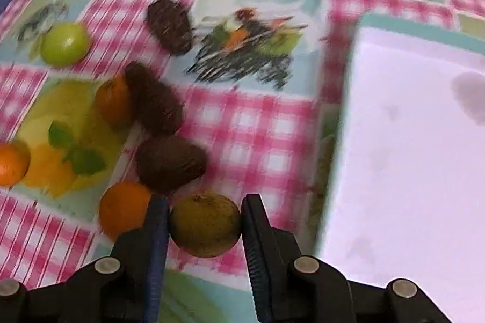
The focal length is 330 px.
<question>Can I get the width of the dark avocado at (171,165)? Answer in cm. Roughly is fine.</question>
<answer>approximately 4 centimetres</answer>
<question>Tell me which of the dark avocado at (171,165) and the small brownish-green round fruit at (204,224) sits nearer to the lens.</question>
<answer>the small brownish-green round fruit</answer>
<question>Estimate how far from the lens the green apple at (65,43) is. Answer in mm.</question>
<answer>approximately 262 millimetres</answer>
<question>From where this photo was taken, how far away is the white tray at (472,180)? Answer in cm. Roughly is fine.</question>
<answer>approximately 16 centimetres</answer>
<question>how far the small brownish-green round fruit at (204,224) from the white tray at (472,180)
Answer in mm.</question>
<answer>approximately 180 millimetres</answer>
